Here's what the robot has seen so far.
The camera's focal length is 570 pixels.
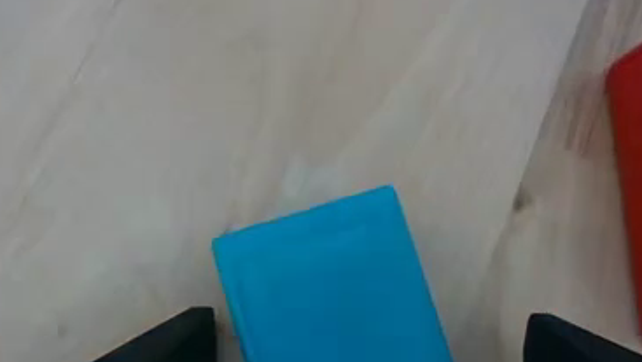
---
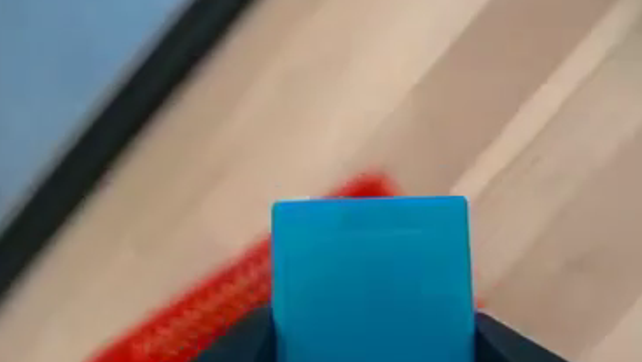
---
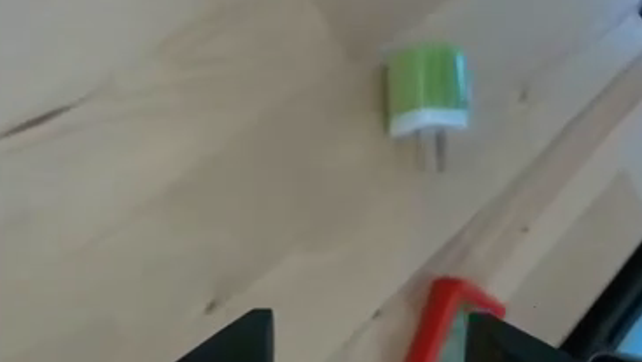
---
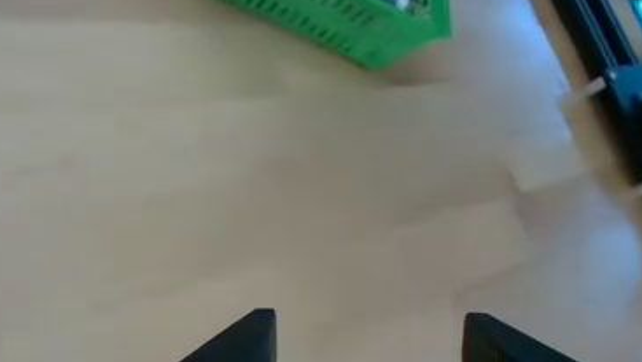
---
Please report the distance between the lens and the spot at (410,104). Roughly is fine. 393 millimetres.
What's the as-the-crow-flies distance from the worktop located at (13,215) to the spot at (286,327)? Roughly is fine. 130 millimetres.
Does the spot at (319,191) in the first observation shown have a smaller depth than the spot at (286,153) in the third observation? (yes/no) Yes.
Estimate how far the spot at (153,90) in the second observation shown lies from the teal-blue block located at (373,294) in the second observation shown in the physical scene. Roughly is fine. 242 millimetres.
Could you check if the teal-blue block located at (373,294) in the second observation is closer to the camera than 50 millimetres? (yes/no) No.
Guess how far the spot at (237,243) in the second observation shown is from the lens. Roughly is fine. 292 millimetres.
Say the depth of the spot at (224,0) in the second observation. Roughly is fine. 307 millimetres.
